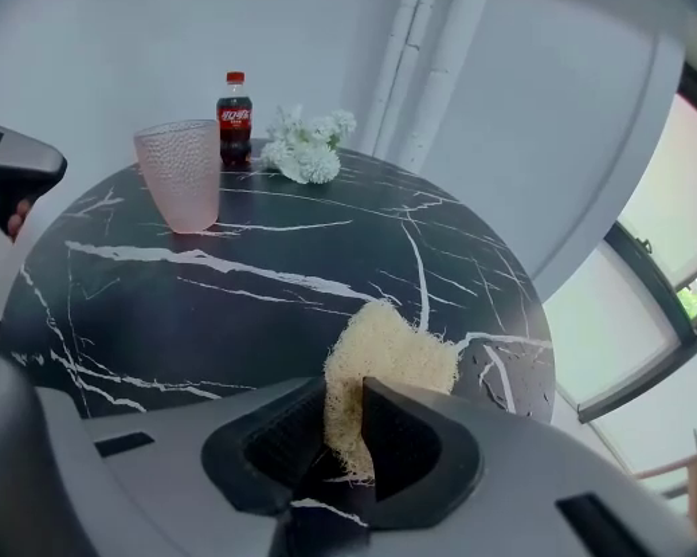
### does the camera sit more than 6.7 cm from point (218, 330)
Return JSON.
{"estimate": true}

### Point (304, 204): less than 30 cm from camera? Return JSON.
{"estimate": true}

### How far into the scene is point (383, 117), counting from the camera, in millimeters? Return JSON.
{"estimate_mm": 578}

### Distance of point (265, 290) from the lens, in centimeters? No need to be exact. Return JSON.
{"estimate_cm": 15}

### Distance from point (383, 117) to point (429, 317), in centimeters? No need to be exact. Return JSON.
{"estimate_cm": 71}

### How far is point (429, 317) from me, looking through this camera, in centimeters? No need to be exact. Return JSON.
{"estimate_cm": 16}

